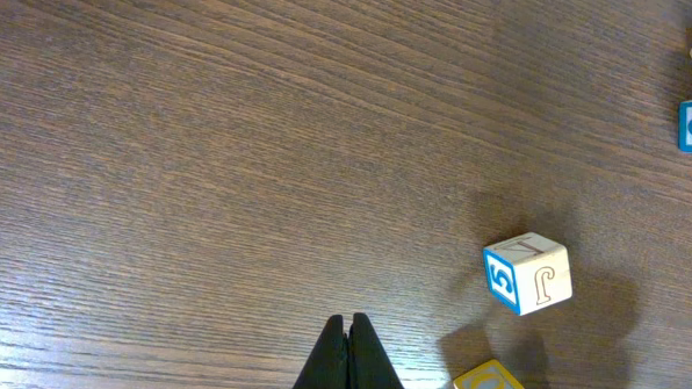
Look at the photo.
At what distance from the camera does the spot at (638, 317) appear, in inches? 9.5
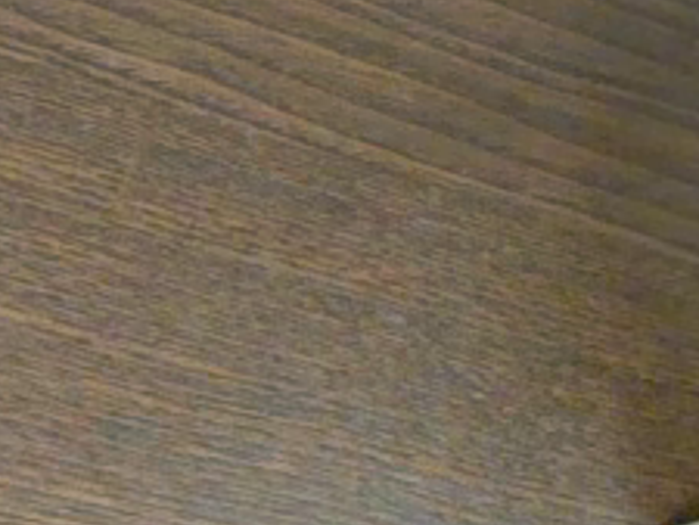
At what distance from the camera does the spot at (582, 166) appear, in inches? 8.0
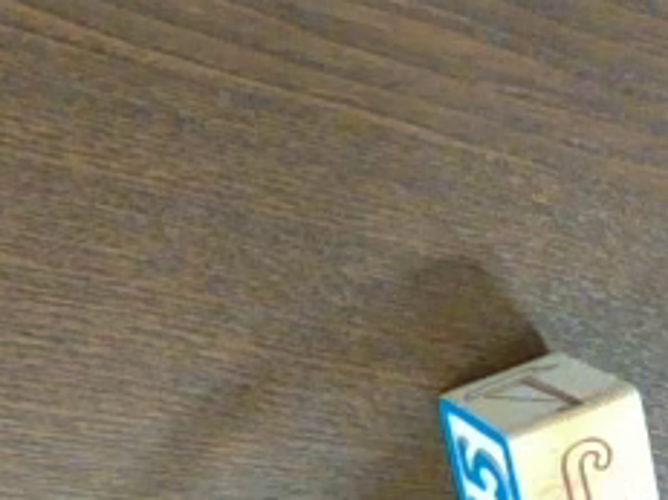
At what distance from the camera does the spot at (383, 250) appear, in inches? 8.4
